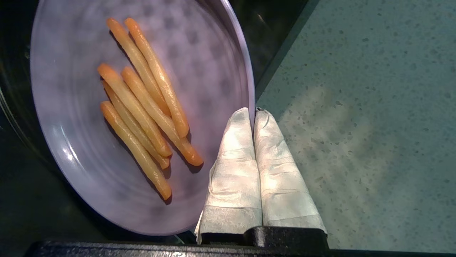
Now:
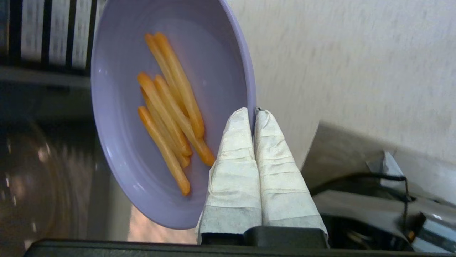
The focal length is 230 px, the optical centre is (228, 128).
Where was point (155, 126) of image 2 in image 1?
moved
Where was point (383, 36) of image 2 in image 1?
out of view
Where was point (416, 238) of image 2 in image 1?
out of view
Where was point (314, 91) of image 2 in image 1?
out of view
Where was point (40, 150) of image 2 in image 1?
out of view
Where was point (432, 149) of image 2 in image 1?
out of view
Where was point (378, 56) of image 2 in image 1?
out of view
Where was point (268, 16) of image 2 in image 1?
out of view
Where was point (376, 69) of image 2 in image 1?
out of view
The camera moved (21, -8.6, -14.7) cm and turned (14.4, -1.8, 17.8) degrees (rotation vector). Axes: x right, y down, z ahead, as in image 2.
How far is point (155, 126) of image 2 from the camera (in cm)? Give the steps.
Match in image 1: it moved, so can't triangulate
Depth by eye ≈ 19.5 cm
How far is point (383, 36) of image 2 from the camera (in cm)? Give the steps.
Match in image 1: out of view, so can't triangulate
Depth by eye ≈ 23.0 cm
